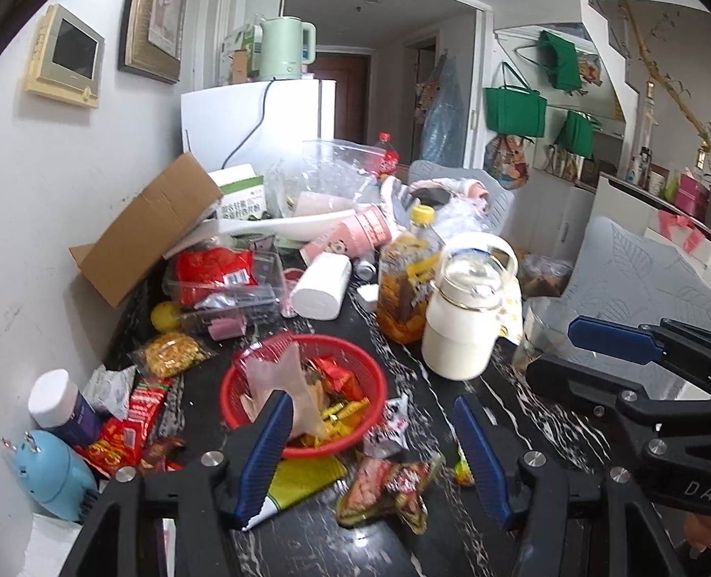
(1) What's the camera depth reading for pixel [517, 207]? A rough figure will do. Say it as you would aloud.
Solution: two hundred fourteen centimetres
(2) How far off is pixel [253, 118] from whoever took this picture? A rough figure will do. Say it as you would aloud.
Solution: eighty-five centimetres
(3) Work out how far pixel [192, 105] is from pixel [253, 118]. A rough figure will do. Say it as you would aloud.
Solution: twenty-one centimetres
(4) Pixel [591, 125]: how much farther than pixel [192, 105]? A rough figure will do. Say it as you would aloud.
Solution: ninety-three centimetres
(5) Could you estimate how far pixel [548, 154] is from the camera? A rough figure will do. Say it as you would aloud.
Solution: one hundred ninety-seven centimetres
(6) Which one is deeper in the image, pixel [200, 118] or pixel [336, 445]?
Solution: pixel [200, 118]
(7) Taking depth into account, what's the distance between pixel [591, 125] and pixel [200, 118]? A rough figure will do. Say it as you would aloud.
Solution: two hundred sixty centimetres
